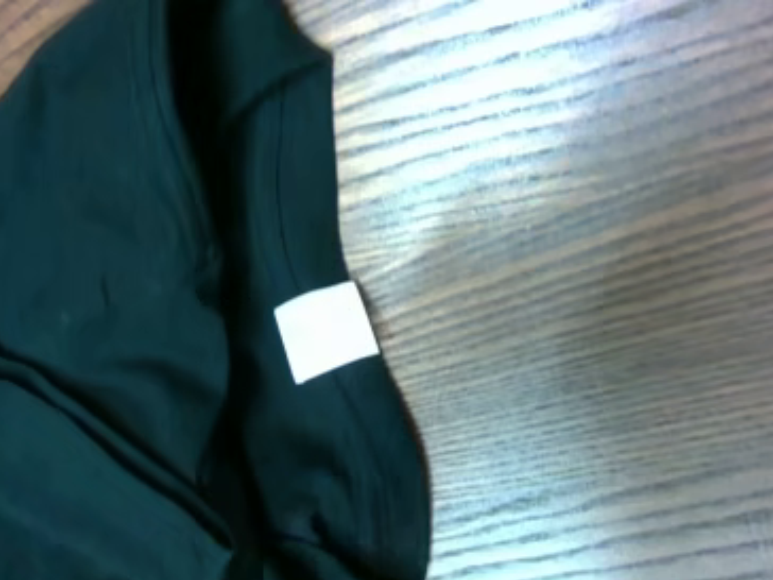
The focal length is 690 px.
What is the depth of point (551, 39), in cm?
18.8
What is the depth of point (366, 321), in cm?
23.0
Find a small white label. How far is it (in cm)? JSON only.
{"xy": [325, 332], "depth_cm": 23.2}
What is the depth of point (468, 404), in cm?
23.3
